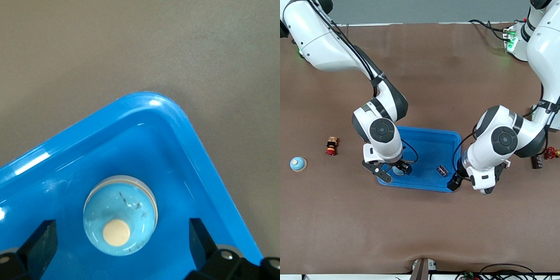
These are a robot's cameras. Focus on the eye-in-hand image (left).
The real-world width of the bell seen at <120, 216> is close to 60 mm.
